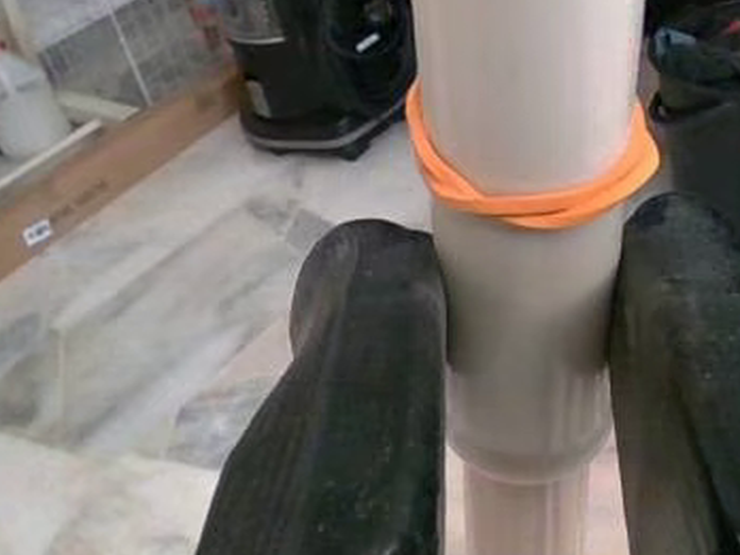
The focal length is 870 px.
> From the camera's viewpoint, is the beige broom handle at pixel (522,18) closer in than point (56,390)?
Yes
